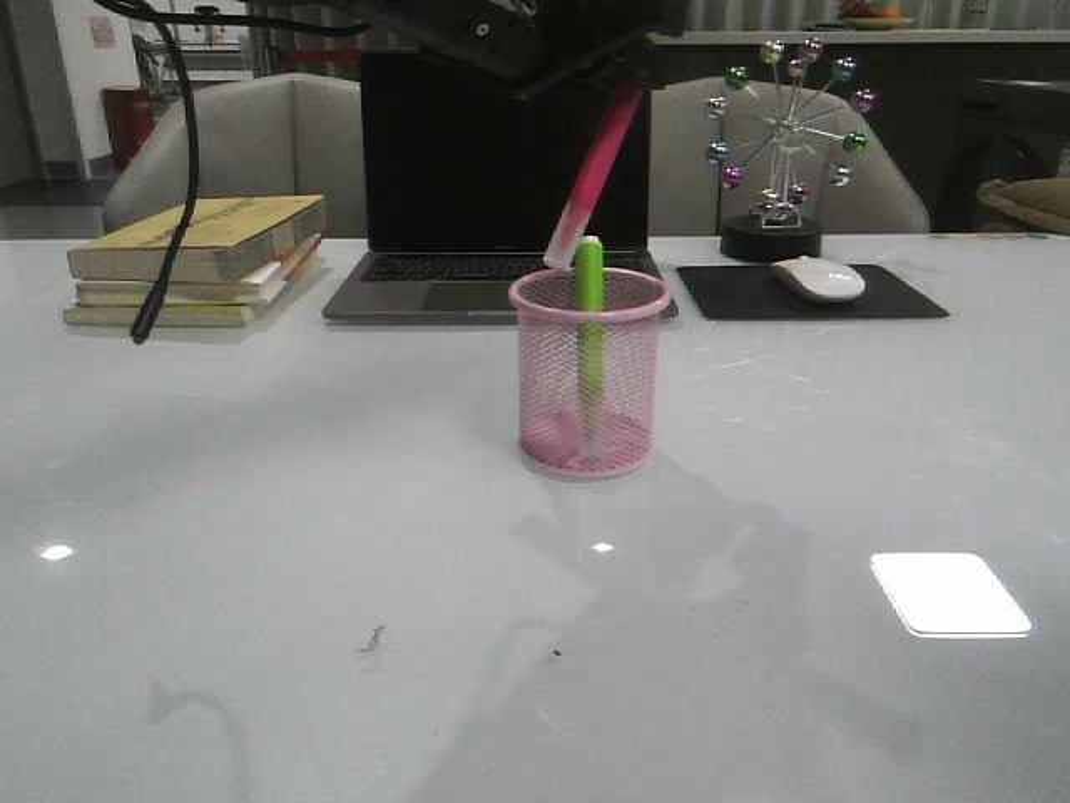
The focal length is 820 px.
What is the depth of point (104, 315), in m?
0.69
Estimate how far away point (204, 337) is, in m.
0.69
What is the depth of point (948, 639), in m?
0.34
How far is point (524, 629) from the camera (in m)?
0.35
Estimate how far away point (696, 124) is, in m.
1.14
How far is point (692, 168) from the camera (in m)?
1.13
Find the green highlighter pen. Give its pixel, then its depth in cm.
(589, 255), 48.3 cm
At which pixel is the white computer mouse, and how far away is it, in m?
(826, 280), 0.731 m
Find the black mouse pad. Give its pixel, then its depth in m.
(793, 288), 0.738 m
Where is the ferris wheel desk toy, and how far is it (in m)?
(756, 146), 1.123 m
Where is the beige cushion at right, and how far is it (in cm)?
(1045, 201), 156.2 cm
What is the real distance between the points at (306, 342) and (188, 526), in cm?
27.1
